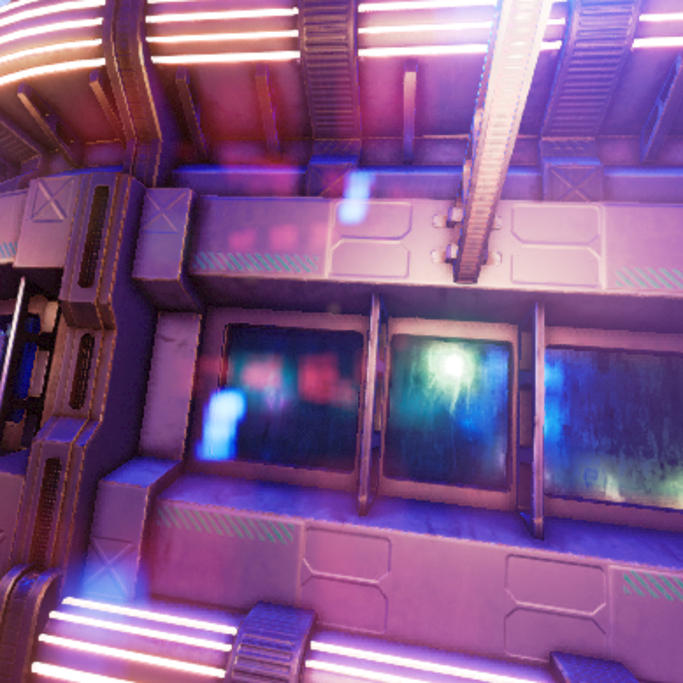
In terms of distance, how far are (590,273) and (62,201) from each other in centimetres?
392

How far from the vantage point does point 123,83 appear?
4261mm

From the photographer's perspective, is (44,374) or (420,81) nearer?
(420,81)

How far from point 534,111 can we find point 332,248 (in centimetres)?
193

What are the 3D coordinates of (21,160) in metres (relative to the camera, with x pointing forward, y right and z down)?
(5.58, -3.40, -1.93)

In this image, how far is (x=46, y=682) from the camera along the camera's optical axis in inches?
137

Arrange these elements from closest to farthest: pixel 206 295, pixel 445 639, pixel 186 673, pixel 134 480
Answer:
1. pixel 186 673
2. pixel 445 639
3. pixel 134 480
4. pixel 206 295

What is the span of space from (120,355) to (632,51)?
4.24 meters

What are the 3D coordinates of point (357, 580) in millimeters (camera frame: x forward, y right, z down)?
(3874, 88, 1555)

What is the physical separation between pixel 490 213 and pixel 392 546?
7.35 ft

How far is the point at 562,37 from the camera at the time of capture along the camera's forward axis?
3.83m

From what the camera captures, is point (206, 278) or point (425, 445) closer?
point (206, 278)

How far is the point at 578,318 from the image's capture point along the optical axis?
4311 mm

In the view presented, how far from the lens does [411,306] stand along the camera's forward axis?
441cm

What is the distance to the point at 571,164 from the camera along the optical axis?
429 centimetres

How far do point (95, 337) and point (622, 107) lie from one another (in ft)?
14.2

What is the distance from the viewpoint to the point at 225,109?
463 cm

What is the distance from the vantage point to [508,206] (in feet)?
13.4

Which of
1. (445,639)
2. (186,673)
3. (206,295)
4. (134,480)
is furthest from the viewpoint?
(206,295)

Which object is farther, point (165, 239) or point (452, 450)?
point (452, 450)

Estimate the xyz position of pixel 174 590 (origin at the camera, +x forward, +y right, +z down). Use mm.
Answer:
(3996, -1176, 1720)

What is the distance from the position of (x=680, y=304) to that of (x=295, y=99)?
321cm

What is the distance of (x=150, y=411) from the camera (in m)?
4.62
